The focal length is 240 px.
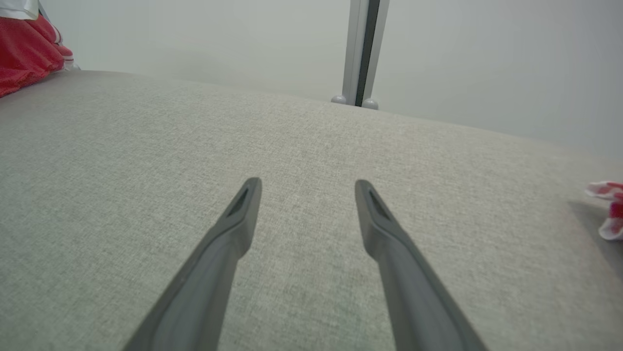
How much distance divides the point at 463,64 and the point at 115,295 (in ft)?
1.985

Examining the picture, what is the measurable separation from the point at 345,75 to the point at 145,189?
496 mm

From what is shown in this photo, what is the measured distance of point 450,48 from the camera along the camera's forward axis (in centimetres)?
45.9

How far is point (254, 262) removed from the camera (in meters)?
0.132

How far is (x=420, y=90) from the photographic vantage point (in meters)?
0.528

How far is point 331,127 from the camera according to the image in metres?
0.250

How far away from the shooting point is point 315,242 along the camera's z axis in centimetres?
14.2

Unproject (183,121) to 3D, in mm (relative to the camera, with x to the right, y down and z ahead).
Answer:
(-133, -54, 250)

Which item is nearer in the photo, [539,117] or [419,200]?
[419,200]

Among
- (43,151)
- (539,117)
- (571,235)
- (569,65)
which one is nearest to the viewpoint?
(571,235)

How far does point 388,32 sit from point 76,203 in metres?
0.548

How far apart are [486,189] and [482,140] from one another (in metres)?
0.096

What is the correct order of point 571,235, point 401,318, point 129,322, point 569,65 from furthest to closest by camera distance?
point 569,65 > point 571,235 > point 129,322 > point 401,318

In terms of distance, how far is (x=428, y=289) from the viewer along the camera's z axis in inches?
2.44

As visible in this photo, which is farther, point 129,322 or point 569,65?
point 569,65

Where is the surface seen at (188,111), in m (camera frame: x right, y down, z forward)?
(-0.139, -0.069, 0.270)

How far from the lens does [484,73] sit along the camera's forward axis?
464 mm

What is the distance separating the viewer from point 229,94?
0.325 meters

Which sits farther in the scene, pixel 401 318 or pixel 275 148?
pixel 275 148

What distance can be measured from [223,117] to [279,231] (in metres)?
0.167

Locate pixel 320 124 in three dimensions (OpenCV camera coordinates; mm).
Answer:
(11, -52, 255)

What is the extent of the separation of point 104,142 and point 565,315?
1.169ft

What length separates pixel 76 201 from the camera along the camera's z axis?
0.164 metres
